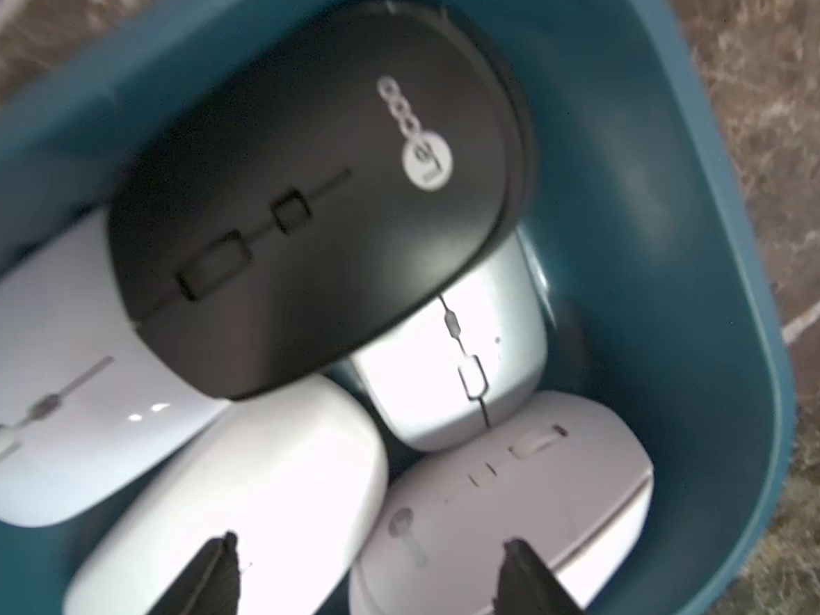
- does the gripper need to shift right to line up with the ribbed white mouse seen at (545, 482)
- Yes
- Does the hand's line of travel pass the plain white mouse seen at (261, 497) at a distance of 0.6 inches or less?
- No
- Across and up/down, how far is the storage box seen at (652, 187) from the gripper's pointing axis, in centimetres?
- The in-plane displacement from the gripper axis to the storage box seen at (652, 187) amounts to 6.2 centimetres to the right and 6.2 centimetres up.
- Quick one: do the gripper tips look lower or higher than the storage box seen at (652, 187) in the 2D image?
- In the 2D image, the gripper tips appear lower than the storage box seen at (652, 187).
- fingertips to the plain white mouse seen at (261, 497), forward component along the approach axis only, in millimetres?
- Approx. 26 millimetres.
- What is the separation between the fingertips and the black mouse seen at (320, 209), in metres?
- Approximately 0.067 metres.
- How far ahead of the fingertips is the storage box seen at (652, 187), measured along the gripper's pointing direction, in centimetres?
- About 3.8 centimetres along the axis.
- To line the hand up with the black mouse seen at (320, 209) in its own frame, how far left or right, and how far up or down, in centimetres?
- In the gripper's frame, pointing the fingers straight at the black mouse seen at (320, 209) calls for a shift of 0.9 centimetres to the left and 6.2 centimetres up.
